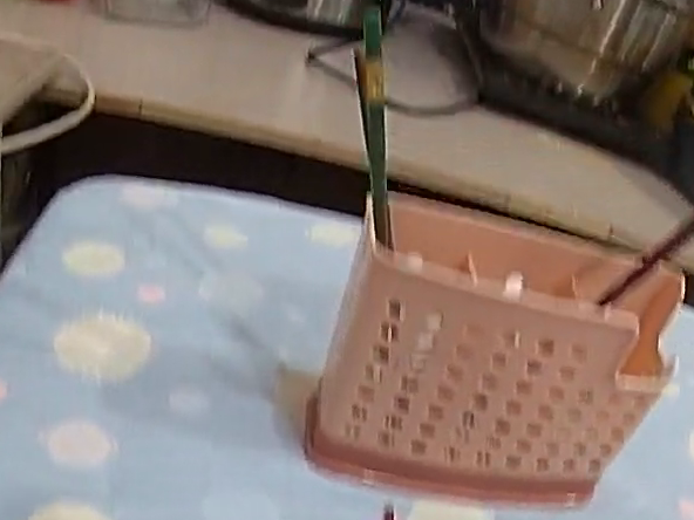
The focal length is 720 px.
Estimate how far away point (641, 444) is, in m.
0.484
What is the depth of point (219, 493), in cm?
37.4
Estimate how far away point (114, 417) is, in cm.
39.5
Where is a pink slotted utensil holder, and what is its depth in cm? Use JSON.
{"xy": [476, 373], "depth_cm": 35.0}
